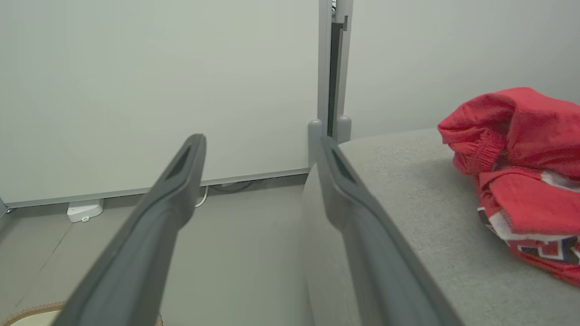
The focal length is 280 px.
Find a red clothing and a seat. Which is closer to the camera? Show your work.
Red clothing: pixel (538, 182), depth ≈ 21.7 cm
Seat: pixel (413, 199), depth ≈ 31.8 cm
Compare the depths: 21.7 < 31.8
Closer to the camera: red clothing
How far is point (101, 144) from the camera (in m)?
0.729
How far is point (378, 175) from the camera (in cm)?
36.7
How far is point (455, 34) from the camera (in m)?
0.658
